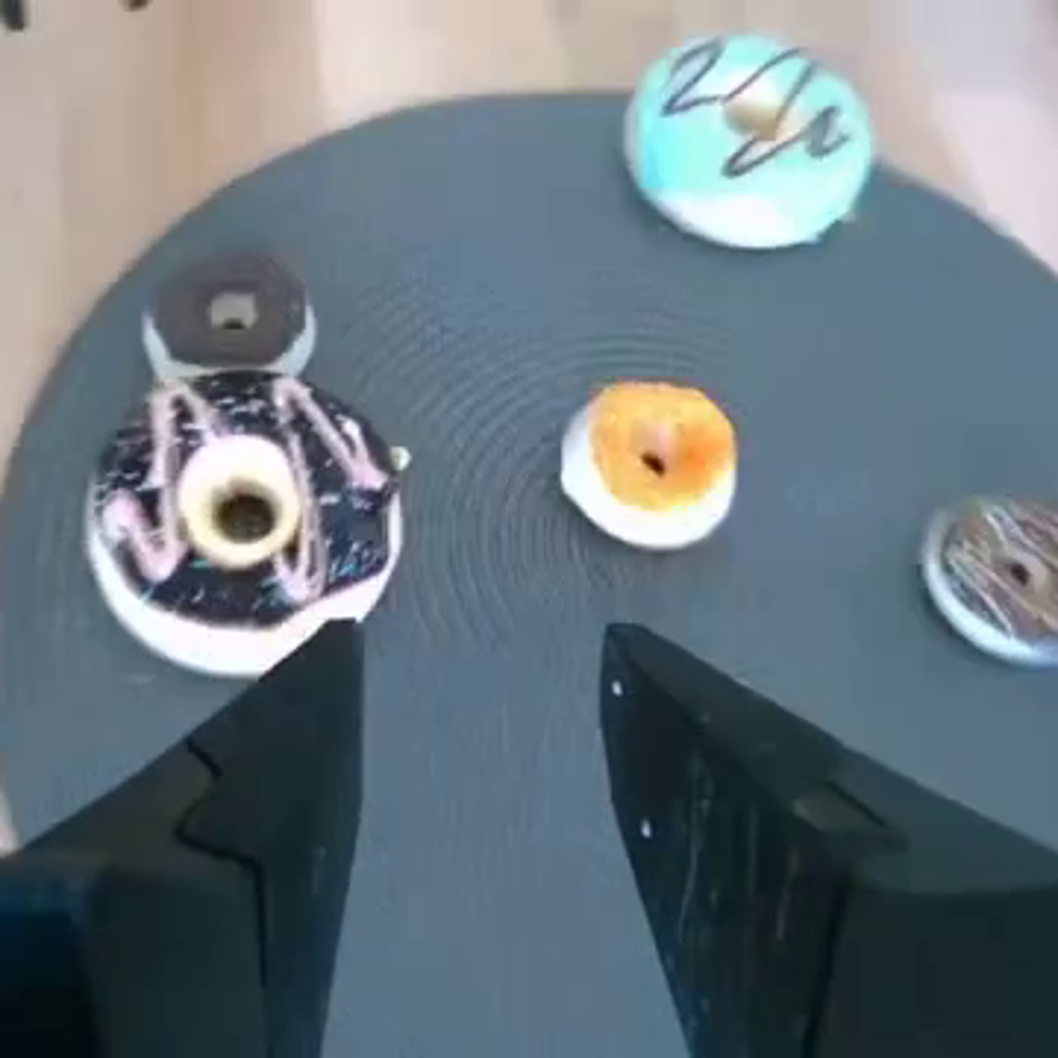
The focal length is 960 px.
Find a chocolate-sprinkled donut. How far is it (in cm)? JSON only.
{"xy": [1018, 577], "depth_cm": 26.2}
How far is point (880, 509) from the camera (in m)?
0.28
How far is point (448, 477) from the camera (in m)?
0.28
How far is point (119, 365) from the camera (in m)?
0.29
